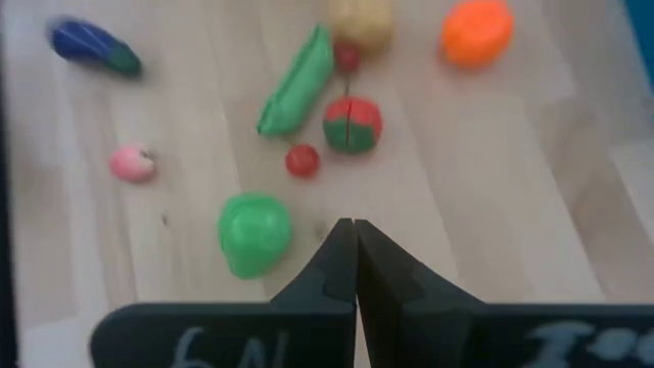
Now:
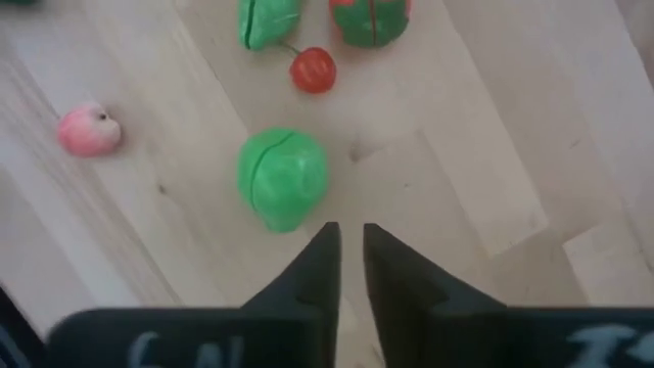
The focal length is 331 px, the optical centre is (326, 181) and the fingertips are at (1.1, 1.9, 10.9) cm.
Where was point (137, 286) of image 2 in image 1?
[112, 297]
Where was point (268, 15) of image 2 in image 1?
[278, 114]
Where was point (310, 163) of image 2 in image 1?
[274, 221]
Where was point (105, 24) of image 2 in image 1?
[175, 98]
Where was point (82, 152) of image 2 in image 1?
[120, 176]
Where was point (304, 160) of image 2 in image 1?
[271, 218]
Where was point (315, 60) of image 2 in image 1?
[304, 153]
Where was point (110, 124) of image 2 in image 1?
[147, 161]
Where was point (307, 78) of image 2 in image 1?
[295, 164]
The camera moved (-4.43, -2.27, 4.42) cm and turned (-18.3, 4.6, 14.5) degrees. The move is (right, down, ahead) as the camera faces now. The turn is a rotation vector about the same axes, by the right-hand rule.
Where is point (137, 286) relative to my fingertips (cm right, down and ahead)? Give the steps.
In image 1: (112, 297)
Lens distortion: small
With the camera's turn undone = (112, 297) rotated by (18.3, -4.6, -14.5) degrees = (115, 241)
Shift in y = 241 - 286 = -45 px
Pixels from centre = 241 - 181 = 60 px
Depth = (focal length · move down - pixels from centre · move ahead) / shift = (331 · (-2.27) - 60 · 4.42) / (-45) = (-751.37 - 265.2) / (-45) = -1016.57 / (-45) = 22.6 cm
Right of the camera ≈ -13.0 cm
Down from the camera ≈ 7.3 cm
Offset = (right, down, depth) - fingertips = (-13.0, 7.3, 22.6) - (1.1, 1.9, 10.9) = (-14.1, 5.4, 11.7) cm
Between the fingers? no
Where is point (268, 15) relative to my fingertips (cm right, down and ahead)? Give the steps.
In image 1: (278, 114)
Lens distortion: small
With the camera's turn undone = (278, 114) rotated by (18.3, -4.6, -14.5) degrees = (211, 12)
Shift in x = 211 - 268 = -57 px
Pixels from centre = 211 - 326 = -115 px
Depth = (focal length · move right - pixels from centre · move ahead) / shift = (331 · (-4.43) - (-115) · 4.42) / (-57) = (-1466.33 - (-508.3)) / (-57) = -958.03 / (-57) = 16.8 cm
Right of the camera = (x - centre x) · depth / focal length = (268 - 326) · 16.8 / 331 = -2.9 cm
Down from the camera = (y - centre y) · depth / focal length = (15 - 181) · 16.8 / 331 = -8.4 cm
Offset = (right, down, depth) - fingertips = (-2.9, -8.4, 16.8) - (1.1, 1.9, 10.9) = (-4.0, -10.3, 5.9) cm
Between the fingers? no
